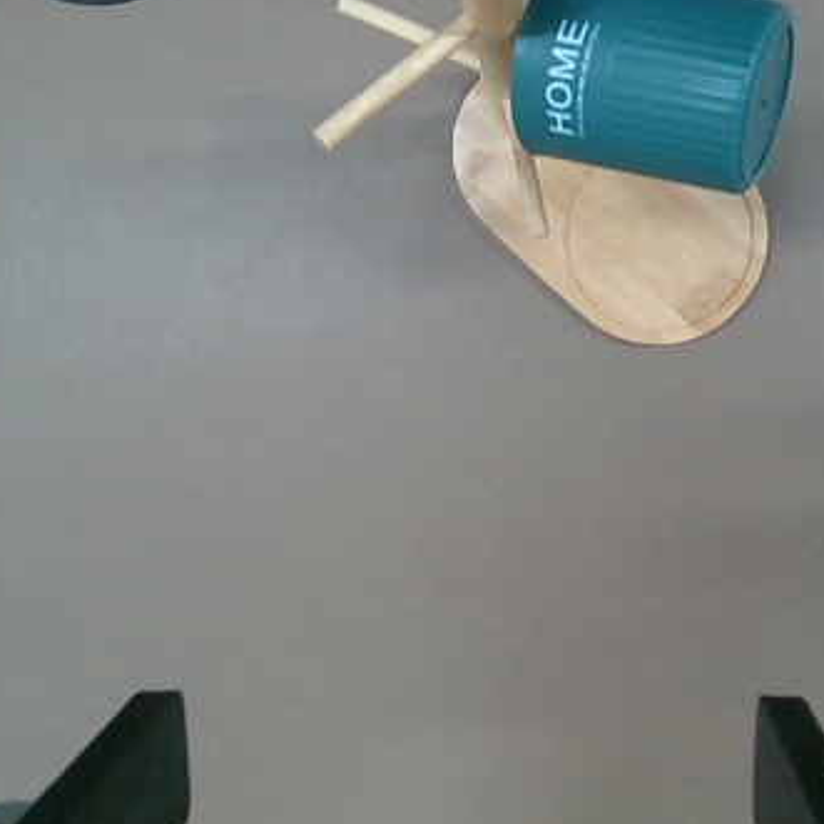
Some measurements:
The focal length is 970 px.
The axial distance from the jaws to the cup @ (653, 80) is 21.9 centimetres.
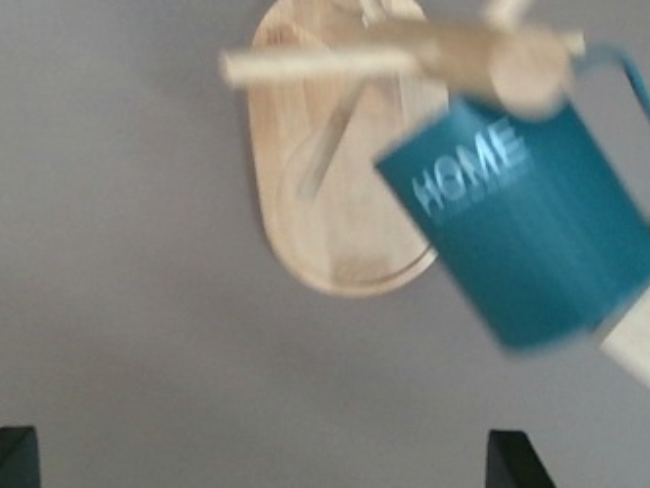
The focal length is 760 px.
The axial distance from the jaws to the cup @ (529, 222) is 11.1 centimetres.
